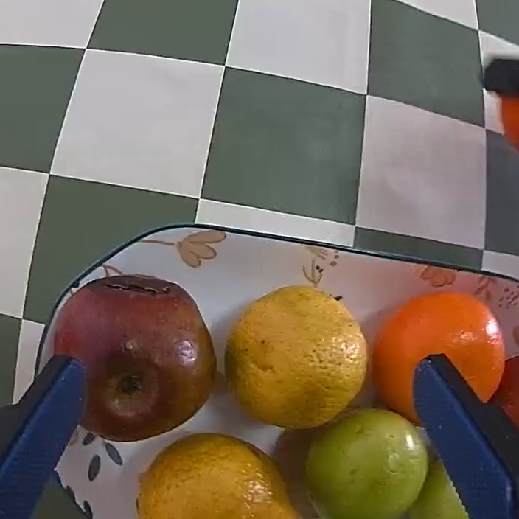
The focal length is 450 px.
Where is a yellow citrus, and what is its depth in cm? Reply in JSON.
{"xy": [296, 356], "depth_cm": 15.4}
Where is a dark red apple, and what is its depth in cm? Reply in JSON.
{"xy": [136, 358], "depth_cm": 14.1}
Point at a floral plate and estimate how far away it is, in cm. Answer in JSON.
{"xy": [162, 248], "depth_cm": 19.0}
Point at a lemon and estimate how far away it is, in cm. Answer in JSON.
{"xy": [217, 502], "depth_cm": 13.7}
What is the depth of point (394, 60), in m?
0.240
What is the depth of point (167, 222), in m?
0.215
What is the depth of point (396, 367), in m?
0.170
